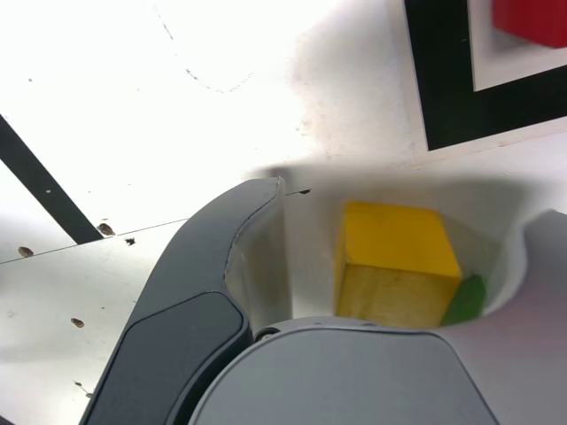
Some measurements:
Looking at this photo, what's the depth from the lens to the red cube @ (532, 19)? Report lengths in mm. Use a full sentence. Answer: The red cube @ (532, 19) has a depth from the camera of 105 mm.
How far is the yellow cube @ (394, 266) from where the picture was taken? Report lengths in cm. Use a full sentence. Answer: The yellow cube @ (394, 266) lies at roughly 11.8 cm from the camera.
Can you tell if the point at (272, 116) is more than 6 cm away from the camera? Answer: yes
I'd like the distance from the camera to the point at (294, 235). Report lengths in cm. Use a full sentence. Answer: The point at (294, 235) has a depth from the camera of 16.8 cm.
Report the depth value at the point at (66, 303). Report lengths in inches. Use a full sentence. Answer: The camera is separated from the point at (66, 303) by 9.2 in.
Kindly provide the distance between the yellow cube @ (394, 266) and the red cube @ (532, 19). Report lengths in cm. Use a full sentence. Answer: The segment joining the yellow cube @ (394, 266) and the red cube @ (532, 19) has a length of 8.7 cm.
